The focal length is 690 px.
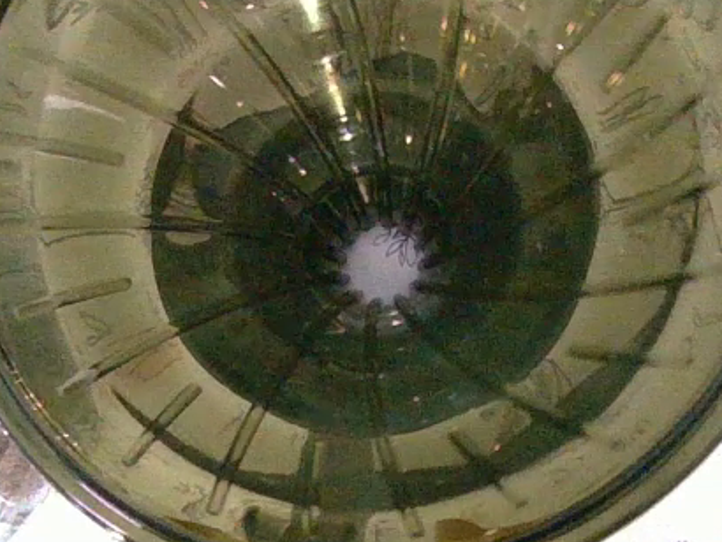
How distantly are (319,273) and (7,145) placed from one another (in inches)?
2.95

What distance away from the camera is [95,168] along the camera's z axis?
0.356 feet

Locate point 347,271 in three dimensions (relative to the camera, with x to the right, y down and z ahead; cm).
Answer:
(-0.3, 0.0, 15.5)

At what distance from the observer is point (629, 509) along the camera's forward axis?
0.074 m

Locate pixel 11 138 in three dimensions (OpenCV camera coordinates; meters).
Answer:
(-0.048, -0.018, 0.092)

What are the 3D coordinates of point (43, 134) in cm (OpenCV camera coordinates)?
(-4.6, -2.0, 9.8)

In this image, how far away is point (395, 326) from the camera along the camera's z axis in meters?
0.152

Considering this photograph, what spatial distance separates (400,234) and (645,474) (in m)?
0.090

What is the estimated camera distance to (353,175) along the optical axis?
0.152 metres

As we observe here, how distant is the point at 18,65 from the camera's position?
0.092 metres

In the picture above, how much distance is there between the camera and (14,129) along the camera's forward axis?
9.3 centimetres

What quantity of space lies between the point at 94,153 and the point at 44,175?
0.011m

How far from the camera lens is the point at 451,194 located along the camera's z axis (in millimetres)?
153

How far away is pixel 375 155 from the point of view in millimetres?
151

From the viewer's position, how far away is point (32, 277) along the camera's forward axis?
0.305ft
